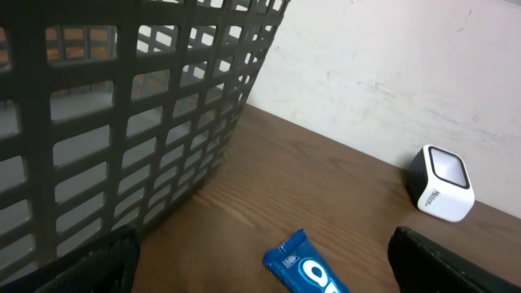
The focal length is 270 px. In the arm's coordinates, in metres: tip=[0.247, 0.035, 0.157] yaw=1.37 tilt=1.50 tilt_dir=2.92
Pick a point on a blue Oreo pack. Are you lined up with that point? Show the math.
Blue Oreo pack: pixel (294, 260)
Where the gripper would land, going straight down: below the image
Error right in the image ≈ 0.085 m
Error up in the image ≈ 0.111 m
Image right, in the arm's axes = (cos(yaw), sin(yaw)) = (cos(1.37), sin(1.37)) = (0.199, 0.980)
Image up, in the arm's axes = (-sin(yaw), cos(yaw)) = (-0.980, 0.199)
Move = error right · image right + error up · image up = 0.085 · (0.199, 0.980) + 0.111 · (-0.980, 0.199) = (-0.092, 0.105) m
Goal = tip + move = (0.247, 0.035) + (-0.092, 0.105) = (0.155, 0.140) m
Length of the move = √((-0.092)² + 0.105²) = 0.140 m
Lined up (within 0.02 m)? 0.140 ≥ 0.02, so no
